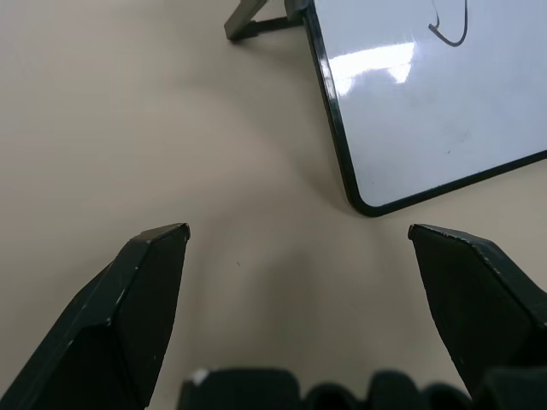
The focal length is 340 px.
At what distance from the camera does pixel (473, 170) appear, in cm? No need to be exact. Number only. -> 16
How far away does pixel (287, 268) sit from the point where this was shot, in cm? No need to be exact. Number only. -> 14
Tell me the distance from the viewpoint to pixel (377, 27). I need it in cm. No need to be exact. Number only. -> 14
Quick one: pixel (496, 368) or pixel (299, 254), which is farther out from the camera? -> pixel (299, 254)
